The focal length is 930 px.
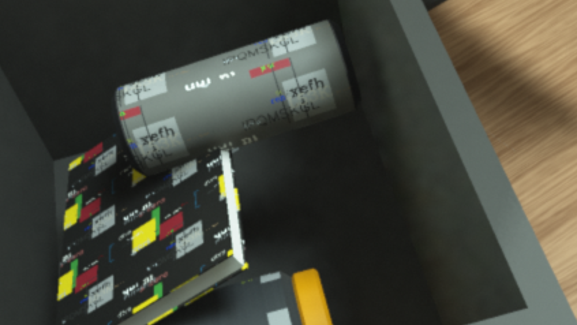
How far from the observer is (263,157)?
0.67m

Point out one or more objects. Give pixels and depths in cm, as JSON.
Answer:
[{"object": "can", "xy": [236, 99], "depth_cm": 50.5}, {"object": "book", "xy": [141, 246], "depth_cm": 50.1}]

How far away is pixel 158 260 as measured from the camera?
1.583ft

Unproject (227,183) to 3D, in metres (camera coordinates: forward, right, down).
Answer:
(0.502, -0.033, 0.011)

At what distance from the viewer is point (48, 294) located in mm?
595

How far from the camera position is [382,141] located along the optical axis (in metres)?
0.61

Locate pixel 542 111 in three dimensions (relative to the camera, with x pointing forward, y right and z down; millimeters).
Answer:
(654, 178, -36)

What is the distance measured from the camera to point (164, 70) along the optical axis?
0.66 meters

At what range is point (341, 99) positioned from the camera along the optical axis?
20.11 inches

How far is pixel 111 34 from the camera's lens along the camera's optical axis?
0.63 metres

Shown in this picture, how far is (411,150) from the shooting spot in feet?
1.59
